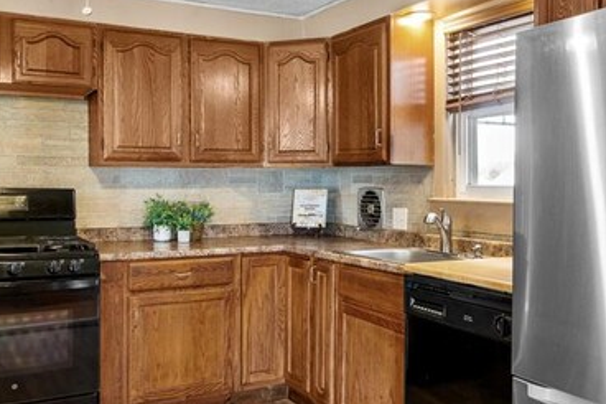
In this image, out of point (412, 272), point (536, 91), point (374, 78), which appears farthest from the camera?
point (374, 78)

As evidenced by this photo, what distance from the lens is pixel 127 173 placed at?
368 cm

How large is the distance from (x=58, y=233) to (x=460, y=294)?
2262 mm

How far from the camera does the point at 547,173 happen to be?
1.70 meters

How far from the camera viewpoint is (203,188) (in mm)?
3935

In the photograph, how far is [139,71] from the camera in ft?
11.2

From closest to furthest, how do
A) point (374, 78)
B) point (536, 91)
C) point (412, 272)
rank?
point (536, 91) < point (412, 272) < point (374, 78)

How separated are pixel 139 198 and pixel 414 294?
6.41 feet

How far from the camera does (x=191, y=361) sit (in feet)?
10.7

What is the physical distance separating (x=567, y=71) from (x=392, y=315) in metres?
1.37

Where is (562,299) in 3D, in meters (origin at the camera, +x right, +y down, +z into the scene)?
(0.68, 0.26, 1.66)

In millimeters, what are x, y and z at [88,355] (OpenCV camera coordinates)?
(-1054, 748, 2926)

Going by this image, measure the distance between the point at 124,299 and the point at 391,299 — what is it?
4.46 ft

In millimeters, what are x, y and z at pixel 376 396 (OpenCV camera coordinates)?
(327, 879, 2810)

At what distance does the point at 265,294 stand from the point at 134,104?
1.32 metres

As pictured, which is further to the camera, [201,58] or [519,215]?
[201,58]

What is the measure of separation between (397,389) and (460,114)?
147 cm

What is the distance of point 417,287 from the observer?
8.13ft

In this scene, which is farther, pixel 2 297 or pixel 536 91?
pixel 2 297

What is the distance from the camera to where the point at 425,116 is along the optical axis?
10.8 ft

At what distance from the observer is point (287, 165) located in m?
3.78

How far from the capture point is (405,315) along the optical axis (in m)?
2.57

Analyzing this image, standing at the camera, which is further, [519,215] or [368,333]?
[368,333]
